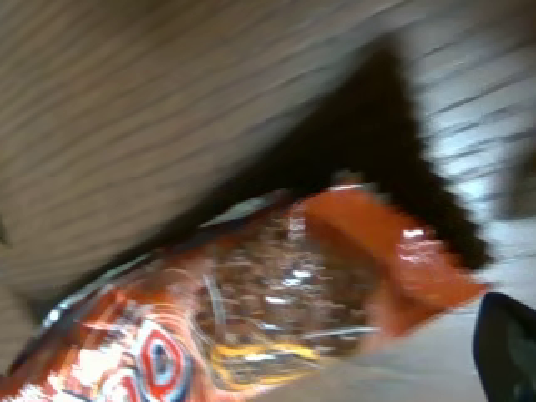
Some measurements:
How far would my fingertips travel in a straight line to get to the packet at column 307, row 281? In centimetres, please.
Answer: 2.5
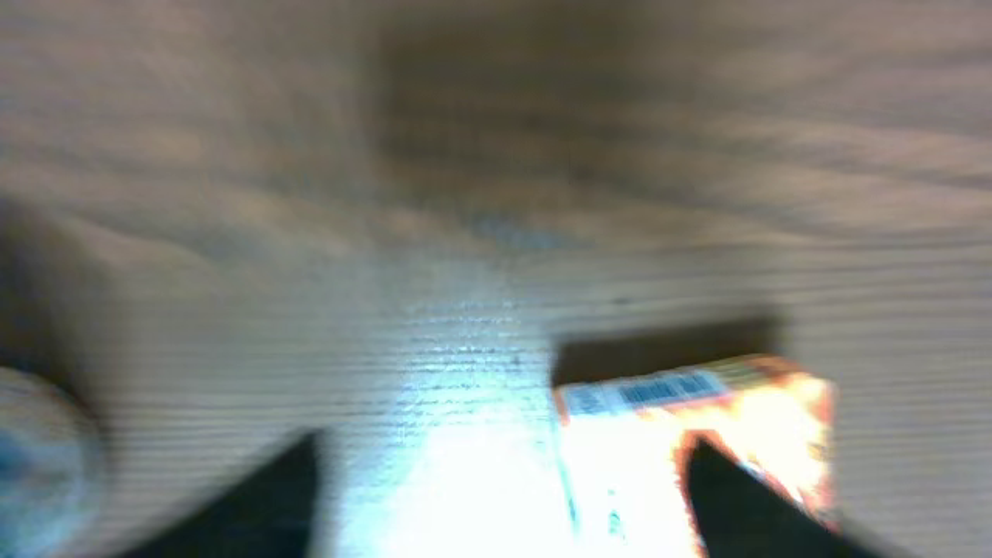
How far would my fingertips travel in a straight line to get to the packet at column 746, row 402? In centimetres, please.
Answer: 7.7
